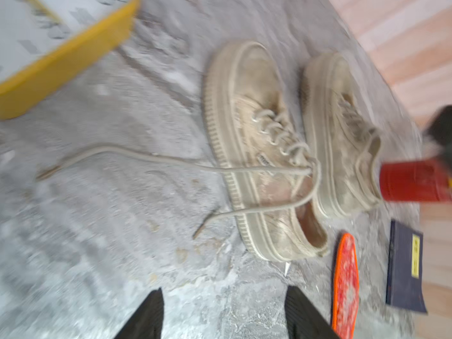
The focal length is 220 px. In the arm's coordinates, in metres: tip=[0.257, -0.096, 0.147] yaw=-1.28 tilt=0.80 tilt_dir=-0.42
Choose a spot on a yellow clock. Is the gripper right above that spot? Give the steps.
Yellow clock: pixel (13, 34)
Where the gripper would land: (146, 244)
Error right in the picture: about -0.098 m
Error up in the picture: about 0.141 m
Picture right, in the arm's axes = (cos(yaw), sin(yaw)) = (cos(-1.28), sin(-1.28)) = (0.287, -0.958)
Picture up, in the arm's axes = (-sin(yaw), cos(yaw)) = (0.958, 0.287)
Move = error right * picture right + error up * picture up = -0.098 * (0.287, -0.958) + 0.141 * (0.958, 0.287) = (0.107, 0.134) m
Goal = tip + move = (0.257, -0.096) + (0.107, 0.134) = (0.364, 0.038) m
Distance to move = sqrt(0.107^2 + 0.134^2) = 0.171 m
Lined up (within 0.02 m)? 0.171 >= 0.02, so no
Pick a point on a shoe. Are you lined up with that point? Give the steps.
Shoe: pixel (342, 138)
Where the gripper would land: (146, 244)
Error right in the picture: about 0.252 m
Error up in the picture: about 0.121 m
Picture right, in the arm's axes = (cos(yaw), sin(yaw)) = (cos(-1.28), sin(-1.28)) = (0.287, -0.958)
Picture up, in the arm's axes = (-sin(yaw), cos(yaw)) = (0.958, 0.287)
Move = error right * picture right + error up * picture up = 0.252 * (0.287, -0.958) + 0.121 * (0.958, 0.287) = (0.188, -0.207) m
Goal = tip + move = (0.257, -0.096) + (0.188, -0.207) = (0.445, -0.303) m
Distance to move = sqrt(0.188^2 + (-0.207)^2) = 0.280 m
Lined up (within 0.02 m)? 0.280 >= 0.02, so no
